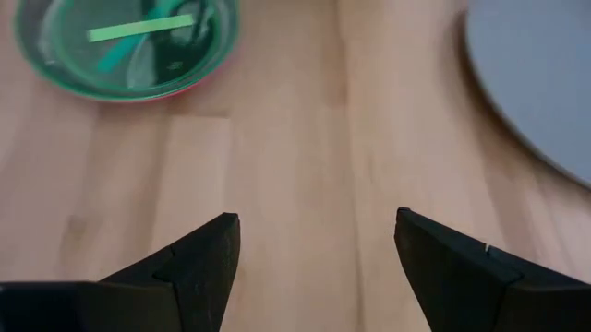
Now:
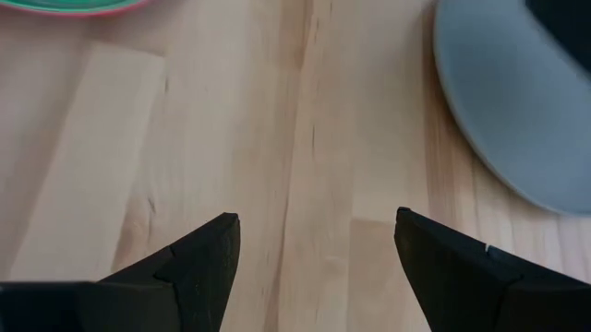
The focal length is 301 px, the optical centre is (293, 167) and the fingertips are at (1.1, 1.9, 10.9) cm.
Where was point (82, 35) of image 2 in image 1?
[164, 112]
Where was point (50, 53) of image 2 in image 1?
[142, 131]
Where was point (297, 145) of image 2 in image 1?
[356, 175]
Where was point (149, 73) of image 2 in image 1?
[218, 133]
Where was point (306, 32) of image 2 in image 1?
[345, 72]
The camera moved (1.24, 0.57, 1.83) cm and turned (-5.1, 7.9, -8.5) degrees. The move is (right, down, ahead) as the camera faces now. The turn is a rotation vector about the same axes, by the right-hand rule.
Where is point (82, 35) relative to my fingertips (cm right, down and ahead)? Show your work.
Match in image 1: (164, 112)
Lens distortion: small
Without the rotation = (164, 112) rotated by (5.1, -7.9, 8.5) degrees = (121, 55)
Shift in x = 121 - 82 = 39 px
Pixels from centre = 121 - 293 = -172 px
Depth = (focal length × move right - pixels from centre × move ahead) / shift = (301 × 1.24 - (-172) × 1.83) / 39 = (373.24 - (-314.76)) / 39 = 688 / 39 = 17.6 cm
Right of the camera ≈ -12.5 cm
Down from the camera ≈ -7.8 cm
From the fingertips = (right, down, depth) - fingertips = (-12.5, -7.8, 17.6) - (1.1, 1.9, 10.9) = (-13.6, -9.7, 6.7) cm
Between the fingers? no
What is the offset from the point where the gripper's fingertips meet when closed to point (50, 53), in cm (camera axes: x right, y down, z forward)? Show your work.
Match in image 1: (142, 131)
Lens distortion: small
Without the rotation = (142, 131) rotated by (5.1, -7.9, 8.5) degrees = (92, 72)
Shift in x = 92 - 50 = 42 px
Pixels from centre = 92 - 293 = -201 px
Depth = (focal length × move right - pixels from centre × move ahead) / shift = (301 × 1.24 - (-201) × 1.83) / 42 = (373.24 - (-367.83)) / 42 = 741.07 / 42 = 17.6 cm
Right of the camera ≈ -14.4 cm
Down from the camera ≈ -6.8 cm
From the fingertips = (right, down, depth) - fingertips = (-14.4, -6.8, 17.6) - (1.1, 1.9, 10.9) = (-15.5, -8.7, 6.7) cm
Between the fingers? no
